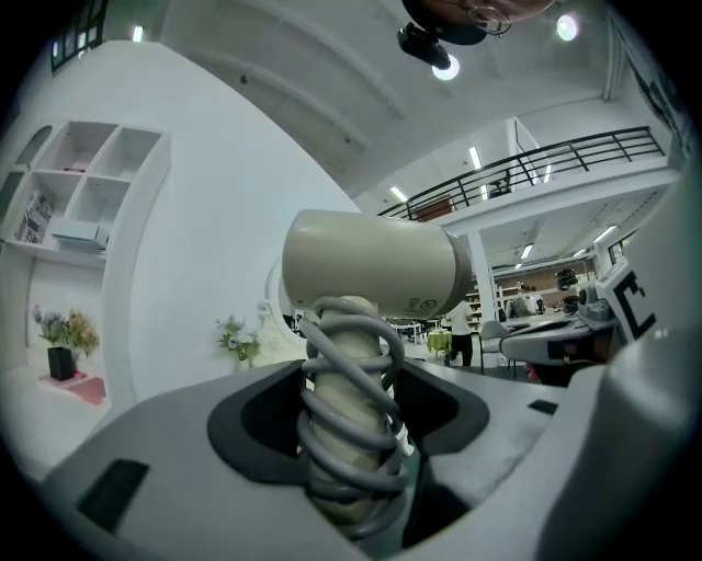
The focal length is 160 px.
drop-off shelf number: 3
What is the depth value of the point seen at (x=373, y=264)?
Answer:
0.10m
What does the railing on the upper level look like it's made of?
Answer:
It looks like it's made of black-painted metal.
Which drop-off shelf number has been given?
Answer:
The drop-off shelf number is 3.
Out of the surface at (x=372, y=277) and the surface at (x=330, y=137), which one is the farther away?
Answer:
the surface at (x=330, y=137)
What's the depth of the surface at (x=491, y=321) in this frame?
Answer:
2.07m
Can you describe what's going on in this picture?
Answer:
A beige hair dryer with its grey cord wound around the handle stands upright between dark gripper parts, seen through a fisheye lens. Behind it is a bright, white, high-ceilinged room with built-in shelves and flowers on the left and a railed upper level on the right. A person in a light top and dark trousers stands in the background.
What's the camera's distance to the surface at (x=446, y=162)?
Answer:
3.93m
